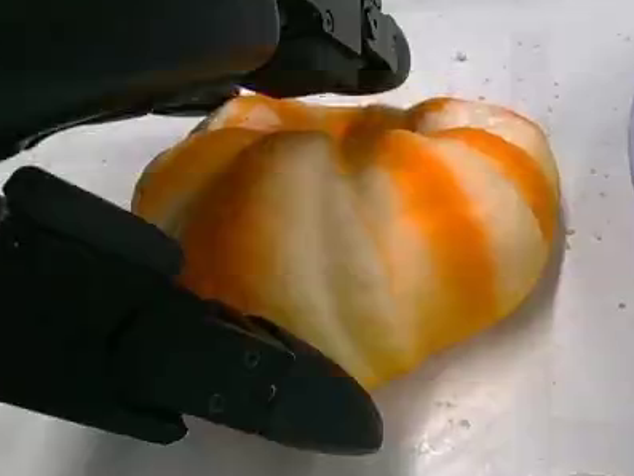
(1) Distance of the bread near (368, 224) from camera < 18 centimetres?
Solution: Yes.
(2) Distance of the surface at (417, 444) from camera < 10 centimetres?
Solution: No.
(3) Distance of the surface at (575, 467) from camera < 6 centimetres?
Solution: No.
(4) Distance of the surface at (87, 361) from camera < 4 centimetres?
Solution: No.
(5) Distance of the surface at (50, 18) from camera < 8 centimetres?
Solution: Yes.
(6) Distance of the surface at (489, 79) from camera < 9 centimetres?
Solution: No.
